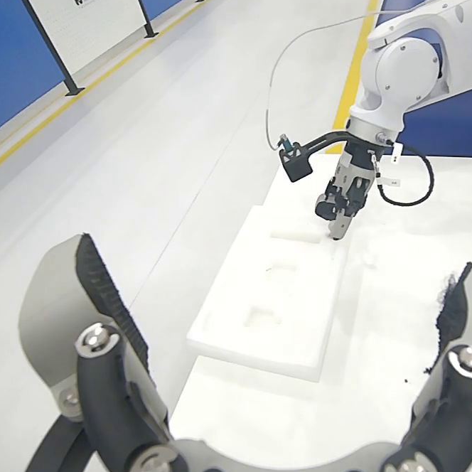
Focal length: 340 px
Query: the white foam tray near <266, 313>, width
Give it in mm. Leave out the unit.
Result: 200
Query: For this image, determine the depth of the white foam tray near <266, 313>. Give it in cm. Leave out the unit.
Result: 52.4
